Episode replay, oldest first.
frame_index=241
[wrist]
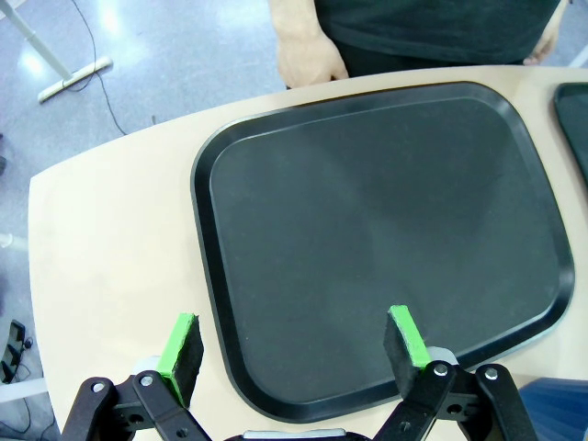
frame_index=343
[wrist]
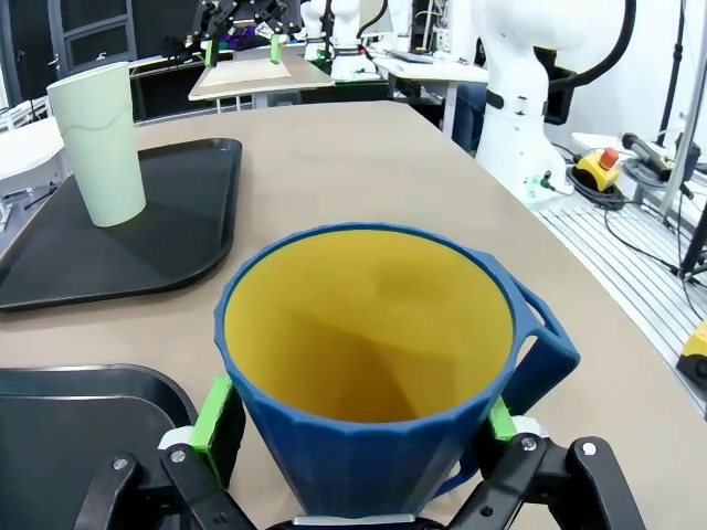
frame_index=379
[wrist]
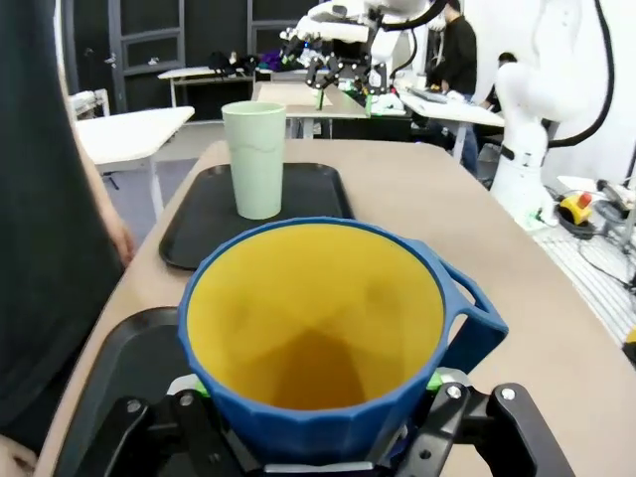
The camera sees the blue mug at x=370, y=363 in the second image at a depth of 15 cm.
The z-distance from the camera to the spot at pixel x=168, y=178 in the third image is 283 cm.
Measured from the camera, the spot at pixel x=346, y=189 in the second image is 42 cm away.
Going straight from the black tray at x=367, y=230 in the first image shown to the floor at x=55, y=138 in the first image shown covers 165 cm.
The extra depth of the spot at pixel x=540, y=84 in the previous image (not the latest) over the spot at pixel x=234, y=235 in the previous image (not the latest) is 25 cm.
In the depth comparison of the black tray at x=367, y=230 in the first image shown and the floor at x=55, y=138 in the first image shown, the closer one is the black tray.
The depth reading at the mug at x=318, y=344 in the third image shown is 15 cm.
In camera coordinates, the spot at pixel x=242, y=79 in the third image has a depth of 399 cm.
